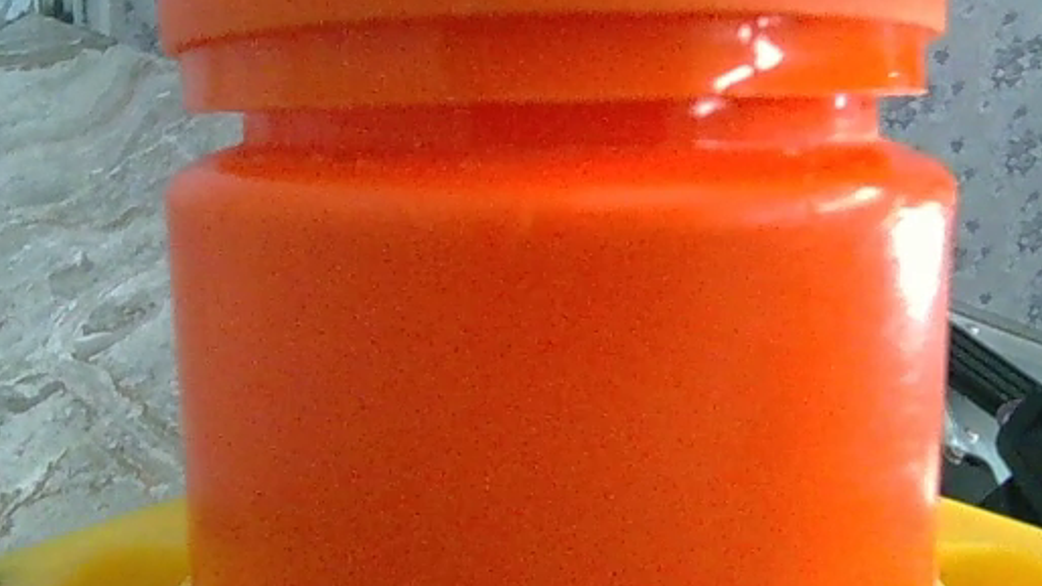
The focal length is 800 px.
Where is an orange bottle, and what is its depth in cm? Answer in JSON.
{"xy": [564, 258], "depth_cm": 4.4}
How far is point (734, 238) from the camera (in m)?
0.045
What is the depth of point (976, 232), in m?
0.723
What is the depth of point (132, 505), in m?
0.360
